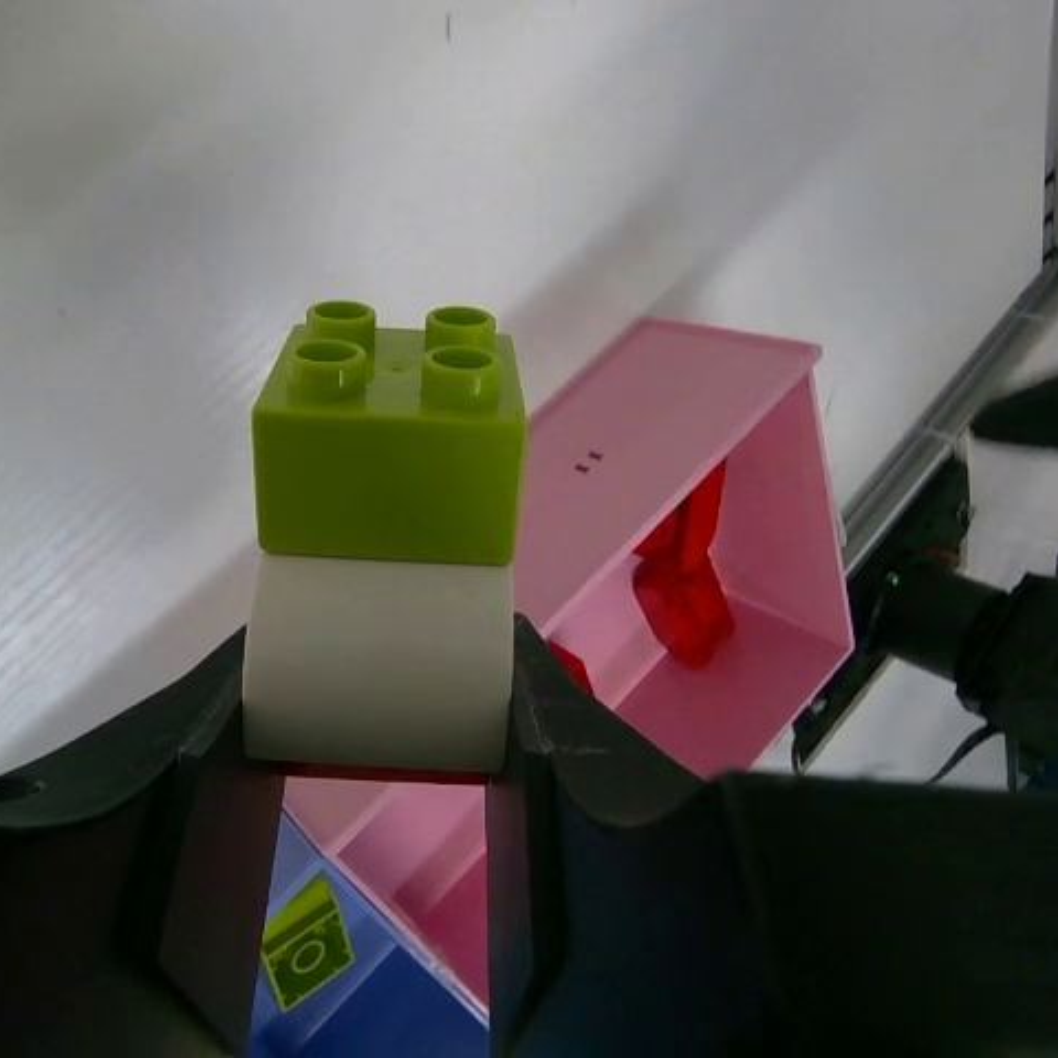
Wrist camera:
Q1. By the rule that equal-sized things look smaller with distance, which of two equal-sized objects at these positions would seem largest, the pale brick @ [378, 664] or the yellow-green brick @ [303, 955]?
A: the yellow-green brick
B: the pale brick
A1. B

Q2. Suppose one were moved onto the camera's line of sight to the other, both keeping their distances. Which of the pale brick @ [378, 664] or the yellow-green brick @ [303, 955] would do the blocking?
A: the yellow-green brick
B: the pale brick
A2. B

